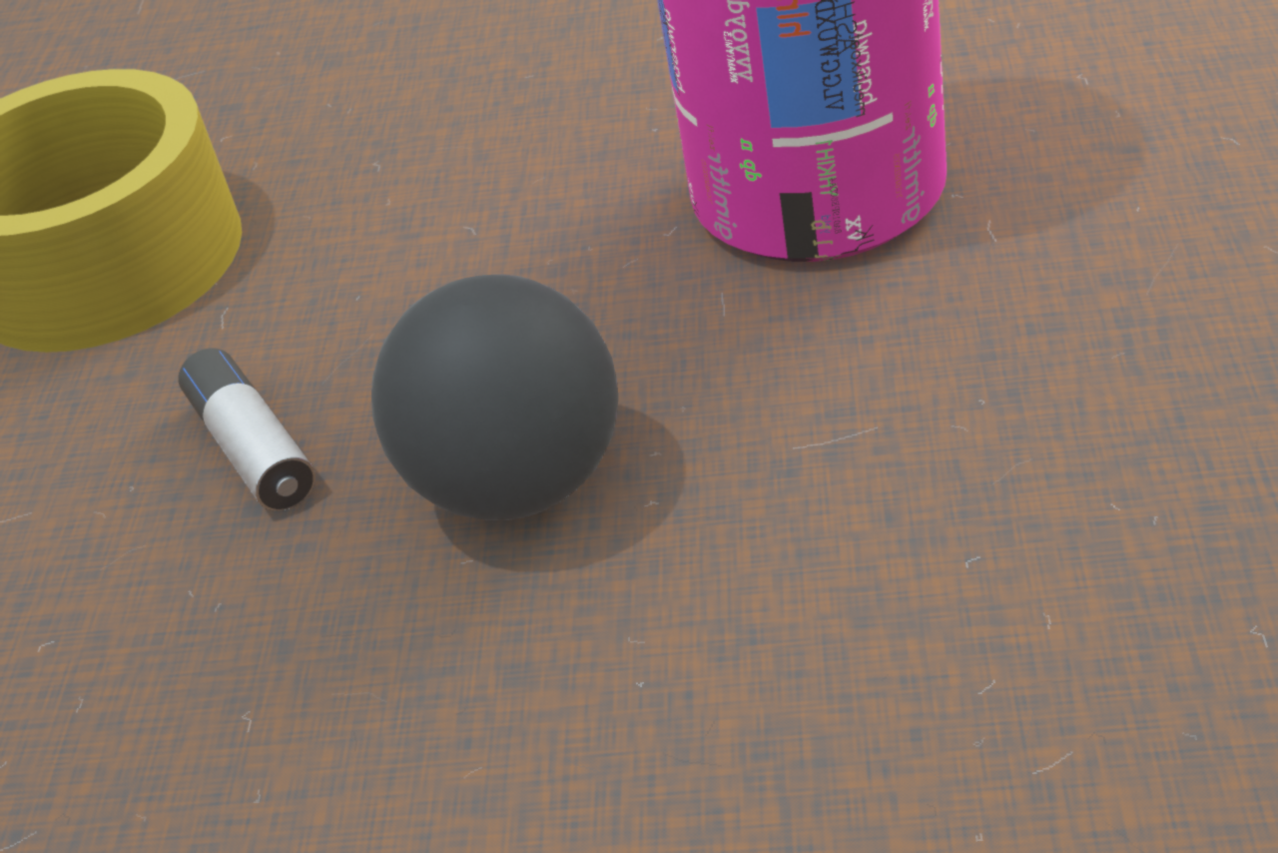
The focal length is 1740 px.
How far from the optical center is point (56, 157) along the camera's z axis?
2.040ft

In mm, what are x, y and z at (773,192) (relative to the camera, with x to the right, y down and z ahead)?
(41, -71, 525)

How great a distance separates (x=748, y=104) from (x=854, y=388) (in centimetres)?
8.8

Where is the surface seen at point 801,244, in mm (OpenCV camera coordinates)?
(50, -56, 536)

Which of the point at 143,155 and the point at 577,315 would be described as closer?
the point at 577,315

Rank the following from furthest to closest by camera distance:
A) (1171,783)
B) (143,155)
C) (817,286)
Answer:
(143,155)
(817,286)
(1171,783)

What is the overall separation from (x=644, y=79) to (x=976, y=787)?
33.5 centimetres

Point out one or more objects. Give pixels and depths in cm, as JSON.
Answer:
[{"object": "battery", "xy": [247, 429], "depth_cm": 50.2}]

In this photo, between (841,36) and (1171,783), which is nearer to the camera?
(1171,783)

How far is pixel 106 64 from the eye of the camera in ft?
2.364

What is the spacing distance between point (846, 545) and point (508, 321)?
106 millimetres

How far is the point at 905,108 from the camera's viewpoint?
0.515 metres

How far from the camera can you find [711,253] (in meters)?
0.559

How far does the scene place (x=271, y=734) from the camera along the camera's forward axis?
44.0cm

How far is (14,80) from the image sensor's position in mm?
723

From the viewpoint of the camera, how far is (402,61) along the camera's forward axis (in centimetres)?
68.3

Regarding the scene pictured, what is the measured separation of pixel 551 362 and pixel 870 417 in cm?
10.1

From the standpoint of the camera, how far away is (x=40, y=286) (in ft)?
1.828
